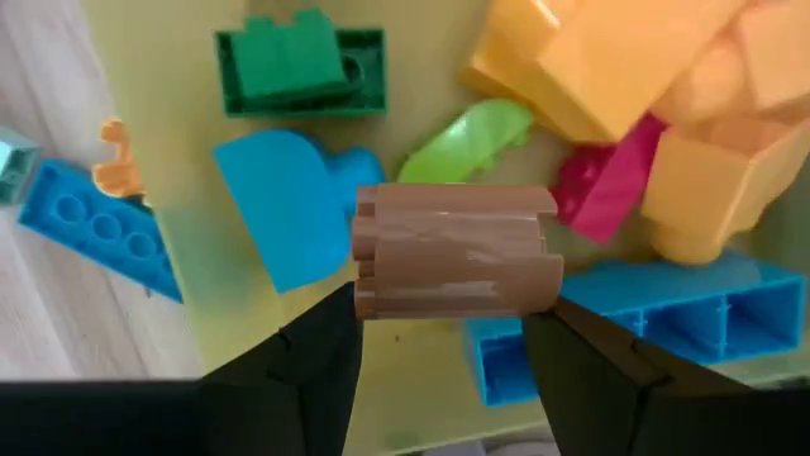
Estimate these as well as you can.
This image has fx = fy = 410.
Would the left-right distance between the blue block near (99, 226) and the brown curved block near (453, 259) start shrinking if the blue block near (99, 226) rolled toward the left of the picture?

no

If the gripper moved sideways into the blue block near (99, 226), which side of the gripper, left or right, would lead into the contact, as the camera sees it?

left

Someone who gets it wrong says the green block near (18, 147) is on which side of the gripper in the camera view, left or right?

right

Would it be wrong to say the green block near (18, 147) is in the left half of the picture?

no

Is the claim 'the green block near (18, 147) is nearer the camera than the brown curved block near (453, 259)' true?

no

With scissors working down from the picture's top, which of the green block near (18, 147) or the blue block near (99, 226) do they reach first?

the green block

